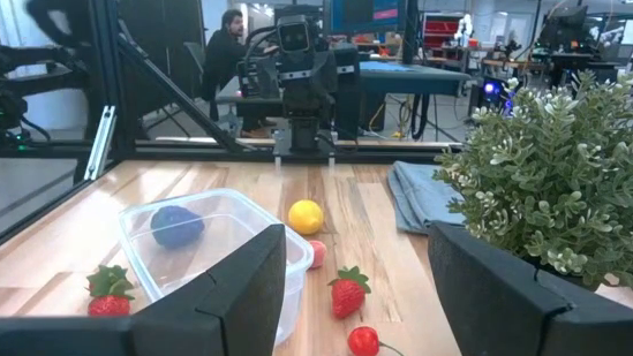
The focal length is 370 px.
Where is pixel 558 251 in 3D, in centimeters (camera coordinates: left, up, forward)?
(-15.5, -4.7, 23.5)

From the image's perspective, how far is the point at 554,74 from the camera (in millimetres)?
3894

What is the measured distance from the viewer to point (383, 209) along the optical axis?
563 mm

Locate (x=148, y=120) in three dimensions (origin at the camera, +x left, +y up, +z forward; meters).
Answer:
(0.345, 0.118, 0.770)

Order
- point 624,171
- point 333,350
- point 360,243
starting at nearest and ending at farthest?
point 624,171
point 333,350
point 360,243

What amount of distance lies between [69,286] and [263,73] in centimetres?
37.2

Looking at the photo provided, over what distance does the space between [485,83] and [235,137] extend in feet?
13.604

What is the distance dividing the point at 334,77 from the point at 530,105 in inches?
12.95

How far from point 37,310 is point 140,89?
1.595 feet

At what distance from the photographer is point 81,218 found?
0.510 m

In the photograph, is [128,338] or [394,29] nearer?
[128,338]

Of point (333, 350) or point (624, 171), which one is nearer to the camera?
point (624, 171)

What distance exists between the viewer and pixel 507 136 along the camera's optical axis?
0.913 feet

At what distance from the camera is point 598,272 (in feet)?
0.787

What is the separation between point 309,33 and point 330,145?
268 millimetres

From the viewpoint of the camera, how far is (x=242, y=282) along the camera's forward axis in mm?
70

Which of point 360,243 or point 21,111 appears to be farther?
point 21,111

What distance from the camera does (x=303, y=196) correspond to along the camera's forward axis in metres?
0.602

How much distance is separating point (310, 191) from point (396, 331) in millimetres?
320

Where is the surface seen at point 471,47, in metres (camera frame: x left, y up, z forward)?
(-1.730, 1.458, 4.123)

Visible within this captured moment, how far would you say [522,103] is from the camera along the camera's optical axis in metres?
0.282

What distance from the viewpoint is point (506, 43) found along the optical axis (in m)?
4.025

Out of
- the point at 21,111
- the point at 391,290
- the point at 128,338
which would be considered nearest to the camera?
the point at 128,338
